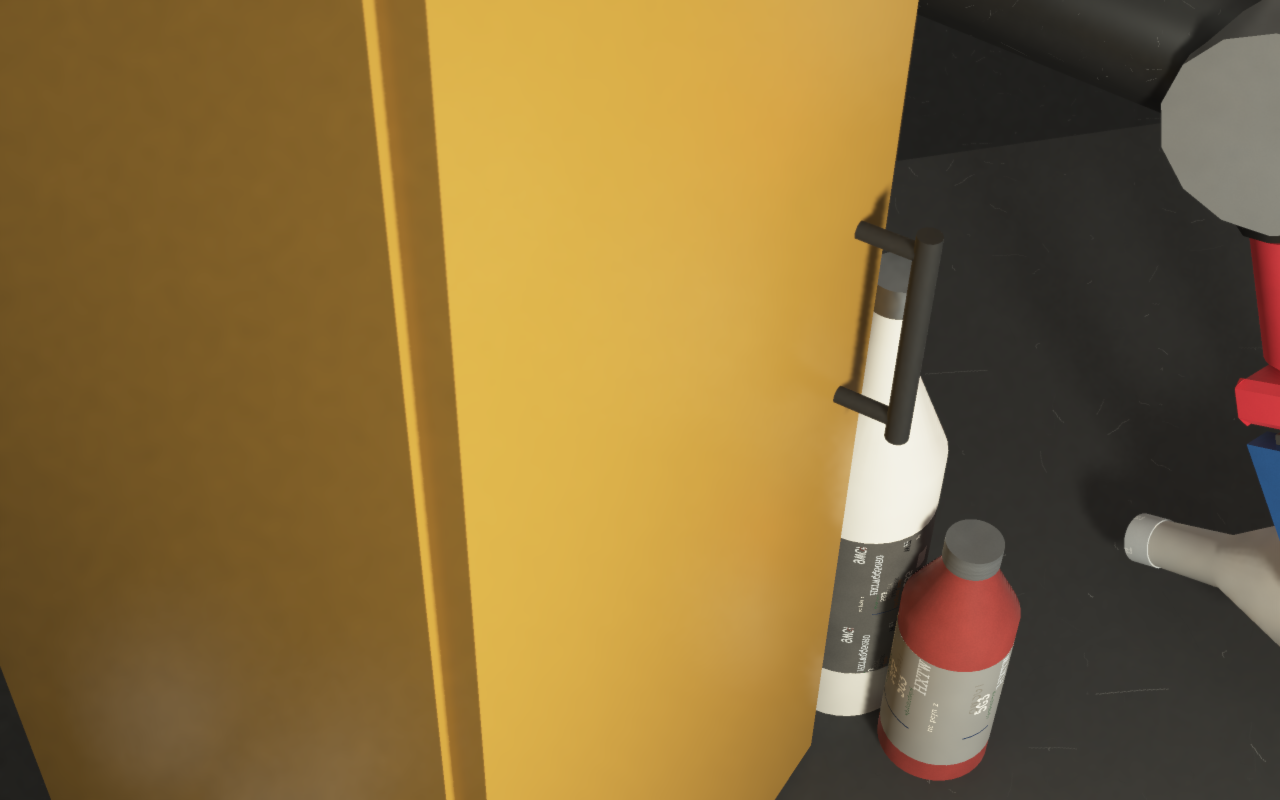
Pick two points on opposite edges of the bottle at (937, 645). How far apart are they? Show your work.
Real size ~ 6.0 cm
Opposite edges: (894, 637), (1008, 660)
Size in the image = sqrt((1008 - 894)**2 + (660 - 637)**2) = 116 px
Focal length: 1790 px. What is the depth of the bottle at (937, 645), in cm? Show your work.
Depth = focal length * real size / size in the image = 1790 * 6.0 / 116 = 92.6 cm
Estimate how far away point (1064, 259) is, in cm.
132.4
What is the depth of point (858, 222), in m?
0.71
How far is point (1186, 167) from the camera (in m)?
0.86
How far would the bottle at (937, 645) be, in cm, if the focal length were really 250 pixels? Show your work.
Depth = focal length * real size / size in the image = 250 * 6.0 / 116 = 12.9 cm
